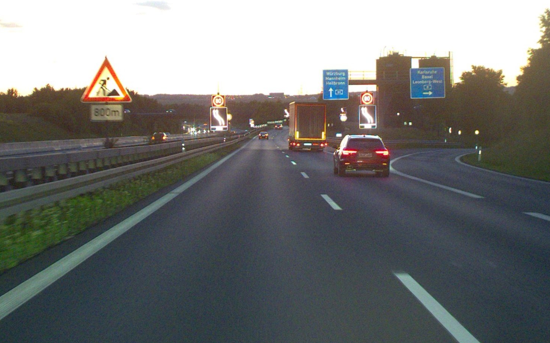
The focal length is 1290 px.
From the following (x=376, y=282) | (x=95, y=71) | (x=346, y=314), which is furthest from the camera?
(x=95, y=71)

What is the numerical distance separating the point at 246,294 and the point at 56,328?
2.43m

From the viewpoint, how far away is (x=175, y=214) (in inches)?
925

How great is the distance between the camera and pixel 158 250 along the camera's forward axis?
53.6 ft

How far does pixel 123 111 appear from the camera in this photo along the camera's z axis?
30.0m

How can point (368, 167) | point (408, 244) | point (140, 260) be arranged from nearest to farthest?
point (140, 260)
point (408, 244)
point (368, 167)

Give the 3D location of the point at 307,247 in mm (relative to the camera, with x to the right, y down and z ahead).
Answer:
(425, 987, 16850)

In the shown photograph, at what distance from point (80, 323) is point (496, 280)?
5.06 m

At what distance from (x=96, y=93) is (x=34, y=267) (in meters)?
16.0

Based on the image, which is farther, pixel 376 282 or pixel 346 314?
pixel 376 282

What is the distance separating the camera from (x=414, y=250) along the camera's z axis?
1664 centimetres

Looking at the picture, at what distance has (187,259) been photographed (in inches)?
597

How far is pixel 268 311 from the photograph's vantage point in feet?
36.0

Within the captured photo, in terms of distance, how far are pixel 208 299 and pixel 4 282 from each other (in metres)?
2.40

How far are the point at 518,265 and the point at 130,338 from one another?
656 cm

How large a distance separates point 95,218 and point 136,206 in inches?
174

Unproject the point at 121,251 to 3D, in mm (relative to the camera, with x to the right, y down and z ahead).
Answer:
(-1923, 994, 16253)

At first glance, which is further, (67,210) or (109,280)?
(67,210)

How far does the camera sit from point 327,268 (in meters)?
14.3

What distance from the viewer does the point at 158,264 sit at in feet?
48.0

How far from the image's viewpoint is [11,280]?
12888 millimetres

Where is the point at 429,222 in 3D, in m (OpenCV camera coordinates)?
(2.60, 0.85, 21.77)

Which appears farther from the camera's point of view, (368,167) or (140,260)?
(368,167)
